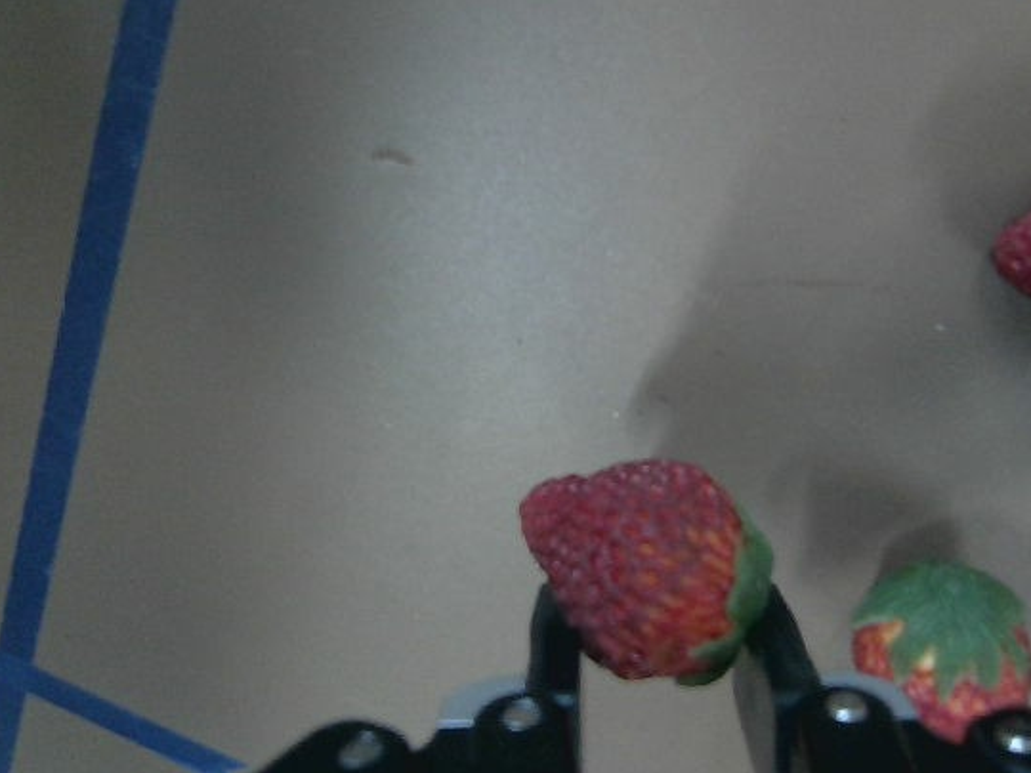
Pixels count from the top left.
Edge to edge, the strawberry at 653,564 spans 29 mm.
